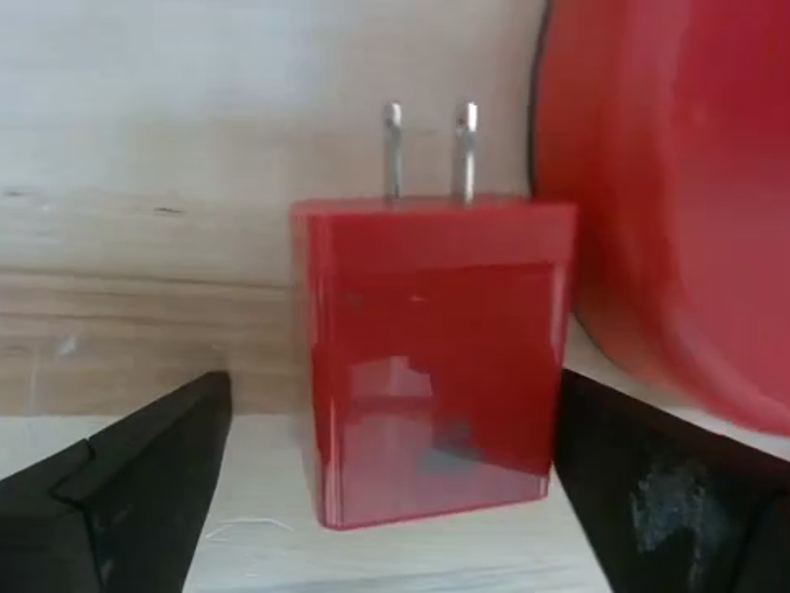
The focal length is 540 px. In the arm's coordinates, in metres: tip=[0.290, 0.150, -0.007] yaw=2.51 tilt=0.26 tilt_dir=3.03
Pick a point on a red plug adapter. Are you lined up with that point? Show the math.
Red plug adapter: pixel (433, 274)
Going straight down, the gripper lands at: (390, 395)
Gap right in the picture ≈ 0.000 m
Gap up in the picture ≈ 0.029 m
Picture right, in the arm's axes = (cos(yaw), sin(yaw)) = (cos(2.51), sin(2.51)) = (-0.807, 0.590)
Picture up, in the arm's axes = (-sin(yaw), cos(yaw)) = (-0.590, -0.807)
Move = gap right * picture right + gap up * picture up = 0.000 * (-0.807, 0.590) + 0.029 * (-0.590, -0.807) = (-0.017, -0.023) m
Goal = tip + move = (0.290, 0.150) + (-0.017, -0.023) = (0.273, 0.127) m
Length of the move = sqrt((-0.017)^2 + (-0.023)^2) = 0.029 m
Lined up (within 0.02 m)? 0.029 >= 0.02, so no
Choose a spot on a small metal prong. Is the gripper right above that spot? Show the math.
Small metal prong: pixel (466, 121)
Going straight down, the gripper lands at: (390, 395)
Gap right in the picture ≈ 0.016 m
Gap up in the picture ≈ 0.055 m
Picture right, in the arm's axes = (cos(yaw), sin(yaw)) = (cos(2.51), sin(2.51)) = (-0.807, 0.590)
Picture up, in the arm's axes = (-sin(yaw), cos(yaw)) = (-0.590, -0.807)
Move = gap right * picture right + gap up * picture up = 0.016 * (-0.807, 0.590) + 0.055 * (-0.590, -0.807) = (-0.045, -0.035) m
Goal = tip + move = (0.290, 0.150) + (-0.045, -0.035) = (0.245, 0.115) m
Length of the move = sqrt((-0.045)^2 + (-0.035)^2) = 0.057 m
Lined up (within 0.02 m)? 0.057 >= 0.02, so no
